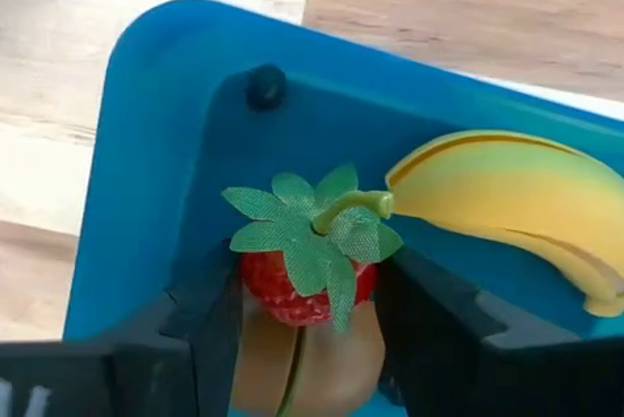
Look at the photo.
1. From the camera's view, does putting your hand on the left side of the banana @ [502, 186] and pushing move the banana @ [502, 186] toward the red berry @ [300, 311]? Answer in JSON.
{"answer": "no"}
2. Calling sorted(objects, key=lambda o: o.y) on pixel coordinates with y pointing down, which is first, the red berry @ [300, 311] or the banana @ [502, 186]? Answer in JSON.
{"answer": "the banana"}
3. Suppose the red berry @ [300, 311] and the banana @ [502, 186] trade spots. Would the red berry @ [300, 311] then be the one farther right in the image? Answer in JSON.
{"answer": "yes"}
